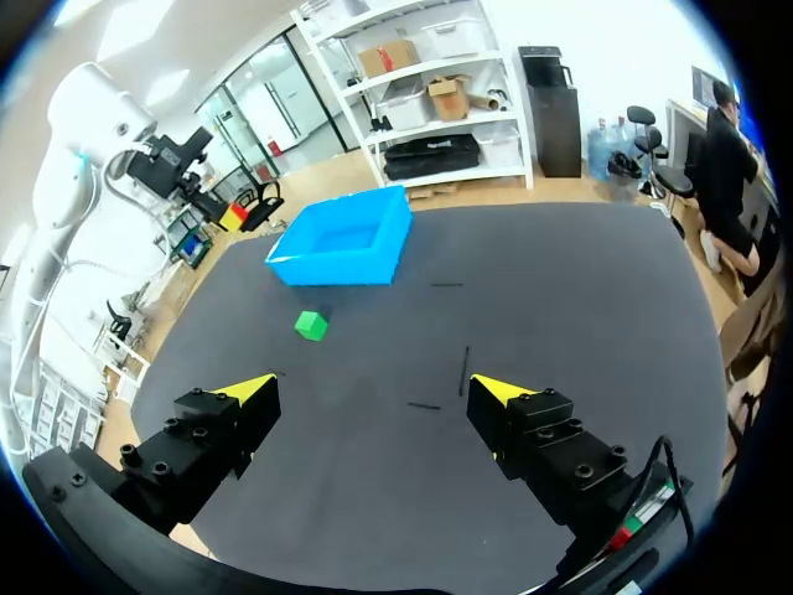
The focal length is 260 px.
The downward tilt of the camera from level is 47 degrees.
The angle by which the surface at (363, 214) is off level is 86 degrees.
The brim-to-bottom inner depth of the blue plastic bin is 7.1 cm.
